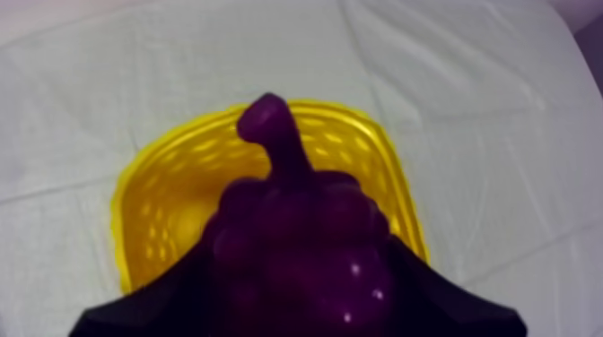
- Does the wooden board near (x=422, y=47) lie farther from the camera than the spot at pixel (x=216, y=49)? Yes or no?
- I don't see any wooden board in this image.
